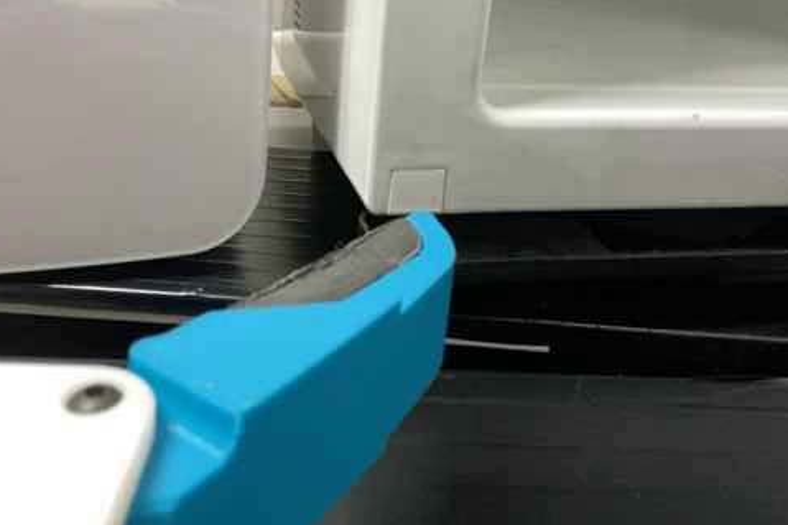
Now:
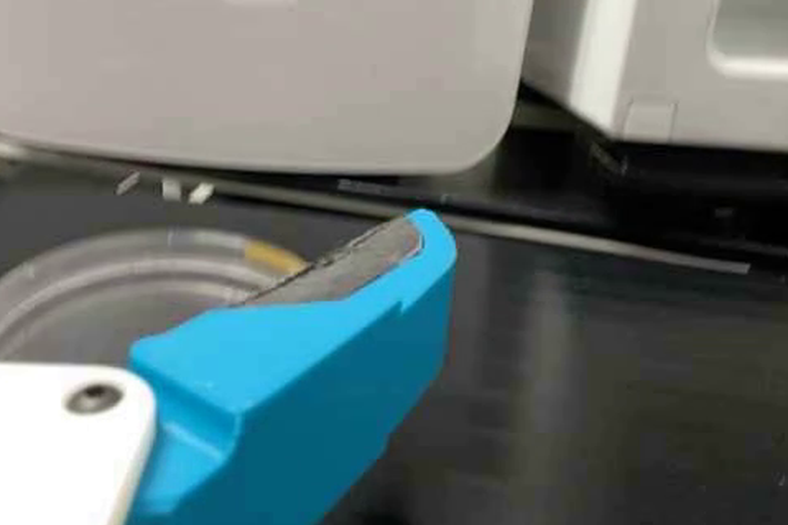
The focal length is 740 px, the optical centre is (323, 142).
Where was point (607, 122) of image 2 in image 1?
[367, 196]
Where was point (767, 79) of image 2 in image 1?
[549, 132]
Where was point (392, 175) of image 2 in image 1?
[125, 267]
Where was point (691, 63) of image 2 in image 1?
[459, 119]
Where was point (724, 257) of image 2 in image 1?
[521, 338]
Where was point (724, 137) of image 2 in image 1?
[507, 203]
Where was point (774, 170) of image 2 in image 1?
[567, 234]
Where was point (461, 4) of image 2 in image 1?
[171, 56]
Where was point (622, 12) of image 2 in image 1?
[371, 60]
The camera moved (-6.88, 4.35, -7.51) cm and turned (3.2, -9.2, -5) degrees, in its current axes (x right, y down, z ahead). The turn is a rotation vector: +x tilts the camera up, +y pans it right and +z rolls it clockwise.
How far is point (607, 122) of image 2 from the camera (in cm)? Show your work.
In image 1: (367, 196)
Lens distortion: small
Corrected for the turn = (367, 196) rotated by (-3.2, 9.2, 5) degrees = (482, 249)
Disparity in y = 249 - 122 = 127 px
Pixels from centre = 249 - 142 = 107 px
Depth = (focal length * move down - pixels from centre * move ahead) / disparity = (740 * 4.35 - 107 * (-7.51)) / 127 = (3219 - (-803.57)) / 127 = 4022.57 / 127 = 31.7 cm
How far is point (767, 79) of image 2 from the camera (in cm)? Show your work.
In image 1: (549, 132)
Lens distortion: small
Corrected for the turn = (549, 132) rotated by (-3.2, 9.2, 5) degrees = (685, 201)
Disparity in y = 201 - 79 = 122 px
Pixels from centre = 201 - 142 = 59 px
Depth = (focal length * move down - pixels from centre * move ahead) / disparity = (740 * 4.35 - 59 * (-7.51)) / 122 = (3219 - (-443.09)) / 122 = 3662.09 / 122 = 30.0 cm
